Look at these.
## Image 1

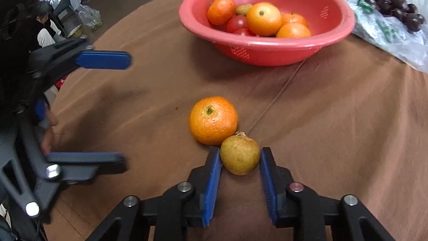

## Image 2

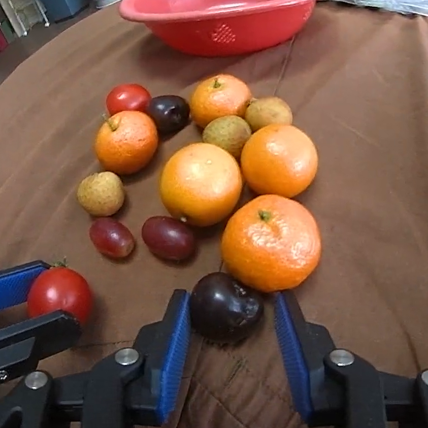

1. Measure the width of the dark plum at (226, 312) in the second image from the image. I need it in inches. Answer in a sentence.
The width across the dark plum at (226, 312) in the second image works out to 1.0 in.
